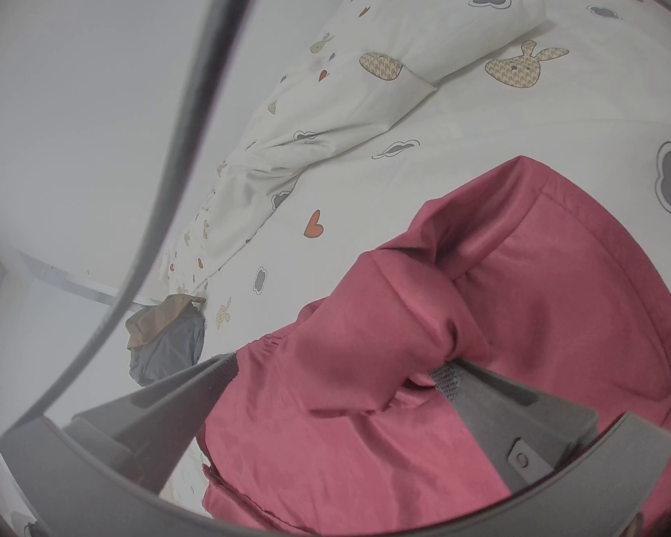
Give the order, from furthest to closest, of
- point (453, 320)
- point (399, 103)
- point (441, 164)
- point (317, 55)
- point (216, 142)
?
point (216, 142), point (317, 55), point (399, 103), point (441, 164), point (453, 320)

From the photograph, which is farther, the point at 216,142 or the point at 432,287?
the point at 216,142

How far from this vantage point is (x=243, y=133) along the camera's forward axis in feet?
2.228

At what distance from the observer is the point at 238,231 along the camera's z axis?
44.9 centimetres

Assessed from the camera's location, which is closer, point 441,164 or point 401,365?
point 401,365

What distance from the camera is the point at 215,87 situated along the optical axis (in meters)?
0.527

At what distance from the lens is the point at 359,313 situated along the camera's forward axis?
0.086 meters

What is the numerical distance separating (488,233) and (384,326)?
3.22 inches

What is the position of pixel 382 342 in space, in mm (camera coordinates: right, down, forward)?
(17, 27, 75)

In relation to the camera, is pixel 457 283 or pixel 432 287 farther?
pixel 457 283

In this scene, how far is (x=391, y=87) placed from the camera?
0.164 meters

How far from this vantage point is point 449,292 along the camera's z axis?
0.085 metres

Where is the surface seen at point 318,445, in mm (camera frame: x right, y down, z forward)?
(-15, 161, 163)

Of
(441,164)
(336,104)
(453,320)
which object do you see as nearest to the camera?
(453,320)

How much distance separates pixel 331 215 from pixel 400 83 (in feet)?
0.533

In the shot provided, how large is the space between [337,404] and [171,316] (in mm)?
665

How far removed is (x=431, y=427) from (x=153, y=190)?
4.235 feet

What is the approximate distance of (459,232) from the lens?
0.105 m

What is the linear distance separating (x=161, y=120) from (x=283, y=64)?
1.731 feet

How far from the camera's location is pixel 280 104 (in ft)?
1.379

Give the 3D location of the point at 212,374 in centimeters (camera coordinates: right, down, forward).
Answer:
(-4.8, 4.2, 7.2)

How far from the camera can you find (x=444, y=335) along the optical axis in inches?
2.69
